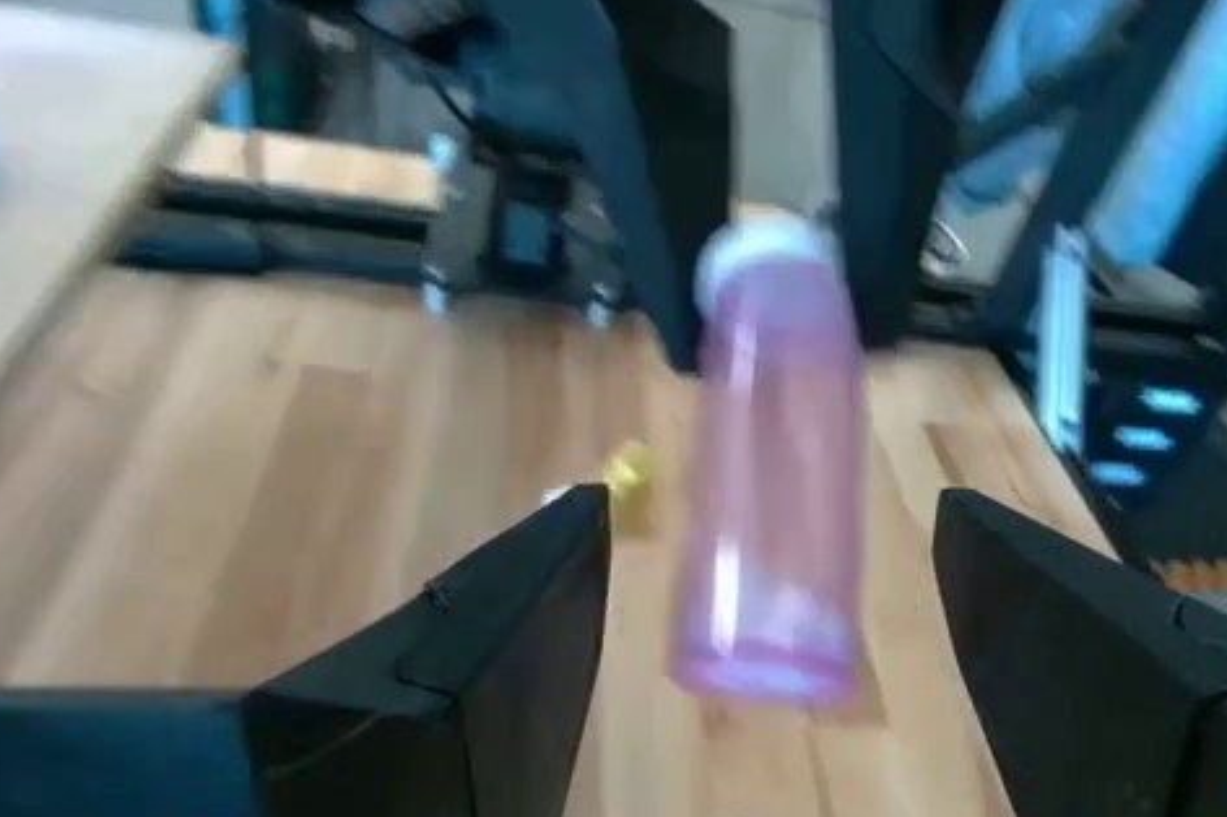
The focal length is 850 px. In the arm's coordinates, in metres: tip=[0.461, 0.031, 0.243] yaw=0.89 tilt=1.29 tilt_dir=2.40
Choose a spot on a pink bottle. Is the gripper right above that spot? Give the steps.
Pink bottle: at (796, 412)
Where the gripper would land: (790, 528)
Error right in the image ≈ -0.002 m
Error up in the image ≈ 0.006 m
Image right, in the arm's axes = (cos(yaw), sin(yaw)) = (cos(0.89), sin(0.89)) = (0.629, 0.777)
Image up, in the arm's axes = (-sin(yaw), cos(yaw)) = (-0.777, 0.629)
Move = error right * image right + error up * image up = -0.002 * (0.629, 0.777) + 0.006 * (-0.777, 0.629) = (-0.006, 0.002) m
Target = tip + move = (0.461, 0.031) + (-0.006, 0.002) = (0.455, 0.033) m
Distance to move = sqrt((-0.006)^2 + 0.002^2) = 0.006 m
Lined up (within 0.02 m)? 0.006 < 0.02, so yes
